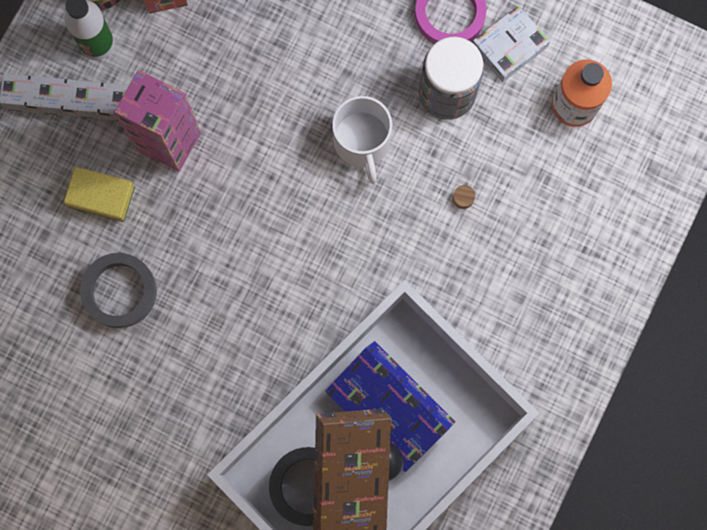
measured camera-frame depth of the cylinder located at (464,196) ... 195 cm
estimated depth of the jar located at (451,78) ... 186 cm
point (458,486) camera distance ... 182 cm
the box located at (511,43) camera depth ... 198 cm
